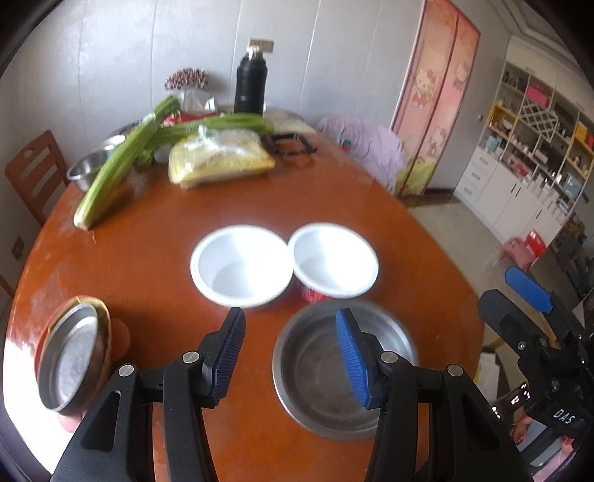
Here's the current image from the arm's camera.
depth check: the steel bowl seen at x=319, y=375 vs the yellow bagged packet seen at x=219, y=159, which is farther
the yellow bagged packet
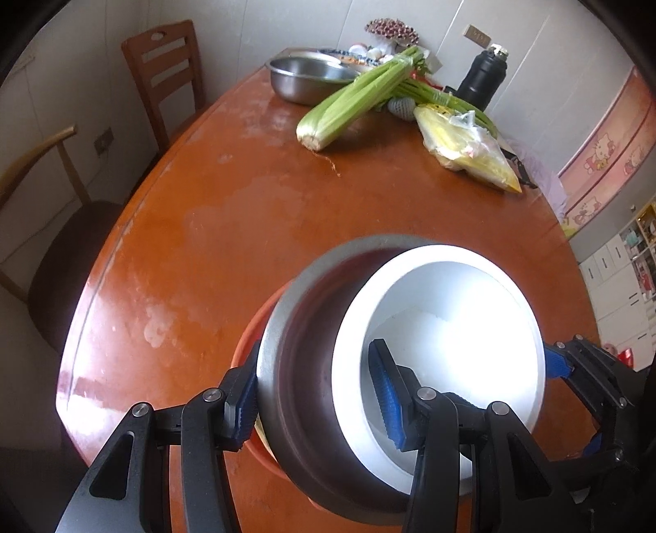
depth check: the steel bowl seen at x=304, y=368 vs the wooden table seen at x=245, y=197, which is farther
the wooden table
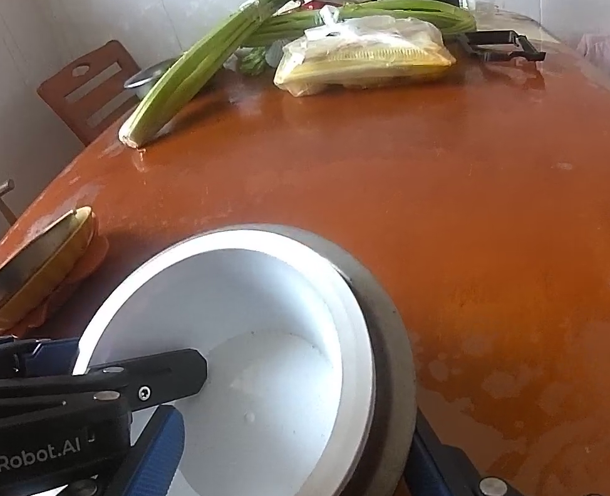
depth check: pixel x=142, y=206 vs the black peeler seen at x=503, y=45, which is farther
the black peeler seen at x=503, y=45
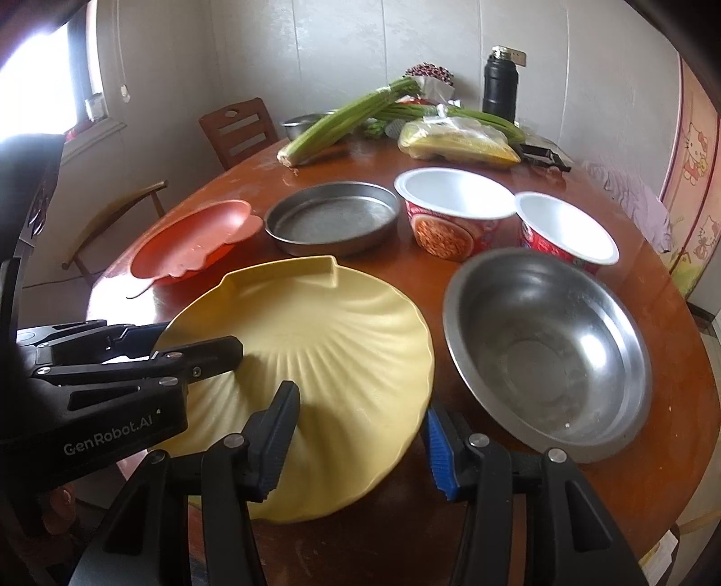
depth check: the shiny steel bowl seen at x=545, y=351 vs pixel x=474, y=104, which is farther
pixel x=474, y=104
